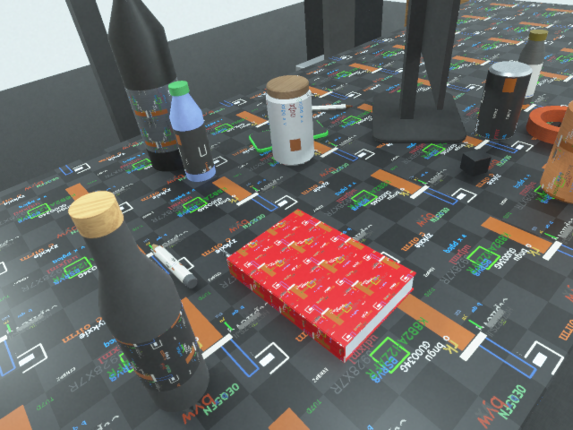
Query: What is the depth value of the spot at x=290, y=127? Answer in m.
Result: The spot at x=290, y=127 has a depth from the camera of 0.666m.
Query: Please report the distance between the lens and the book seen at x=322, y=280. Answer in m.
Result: The camera depth at the book seen at x=322, y=280 is 0.463m.
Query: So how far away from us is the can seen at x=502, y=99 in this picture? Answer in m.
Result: The z-distance from the camera to the can seen at x=502, y=99 is 0.674m.
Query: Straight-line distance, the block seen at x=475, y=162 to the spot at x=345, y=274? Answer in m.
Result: Measured in 3D, the distance from the block seen at x=475, y=162 to the spot at x=345, y=274 is 0.317m.
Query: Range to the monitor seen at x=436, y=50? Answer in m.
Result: From where the picture was taken, the monitor seen at x=436, y=50 is about 0.561m away.
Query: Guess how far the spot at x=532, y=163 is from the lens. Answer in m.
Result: The distance between the lens and the spot at x=532, y=163 is 0.658m.
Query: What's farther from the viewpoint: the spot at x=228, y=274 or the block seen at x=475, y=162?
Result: Ranking the spot at x=228, y=274 and the block seen at x=475, y=162 by depth, the farther comes out as the block seen at x=475, y=162.
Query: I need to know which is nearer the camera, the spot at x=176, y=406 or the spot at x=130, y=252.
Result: Checking the spot at x=176, y=406 against the spot at x=130, y=252, the one with less depth is the spot at x=130, y=252.
